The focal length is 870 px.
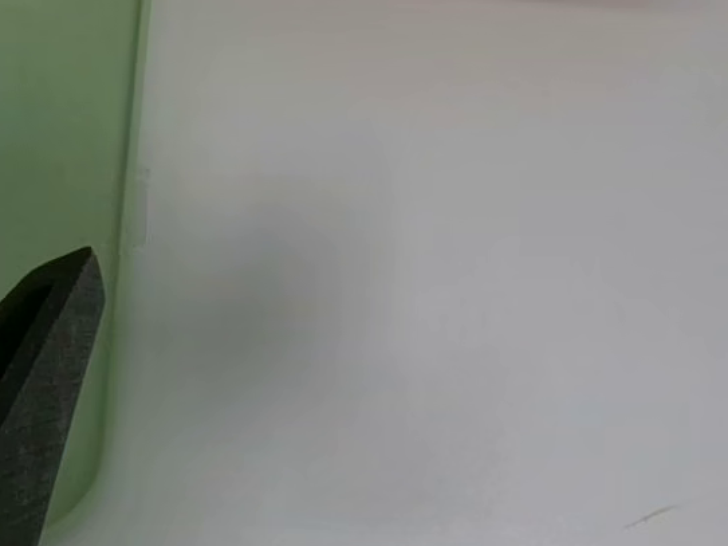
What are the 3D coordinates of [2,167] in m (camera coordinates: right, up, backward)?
(-0.133, 0.039, -0.320)

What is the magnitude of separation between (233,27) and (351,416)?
159mm

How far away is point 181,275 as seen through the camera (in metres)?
0.320

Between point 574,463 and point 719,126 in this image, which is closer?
point 574,463

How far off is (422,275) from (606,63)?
12.0 centimetres

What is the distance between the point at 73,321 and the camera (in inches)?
4.29

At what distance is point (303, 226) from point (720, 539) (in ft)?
0.637

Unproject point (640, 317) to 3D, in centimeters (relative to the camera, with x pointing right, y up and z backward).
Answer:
(10.6, -1.7, -33.6)

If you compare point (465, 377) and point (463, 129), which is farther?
point (463, 129)

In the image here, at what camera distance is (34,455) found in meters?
0.094

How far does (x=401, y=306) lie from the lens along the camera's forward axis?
326 millimetres

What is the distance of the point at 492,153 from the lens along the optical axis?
1.134 ft

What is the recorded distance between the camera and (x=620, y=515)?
31.6 centimetres

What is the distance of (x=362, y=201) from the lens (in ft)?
1.097

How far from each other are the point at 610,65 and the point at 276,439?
0.203 metres

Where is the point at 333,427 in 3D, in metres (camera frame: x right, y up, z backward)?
(-0.011, -0.056, -0.312)

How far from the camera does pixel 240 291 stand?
12.63 inches

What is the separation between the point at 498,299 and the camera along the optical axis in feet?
1.086

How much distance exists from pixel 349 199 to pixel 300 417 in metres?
0.085

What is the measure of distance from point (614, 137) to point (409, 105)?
8.4cm
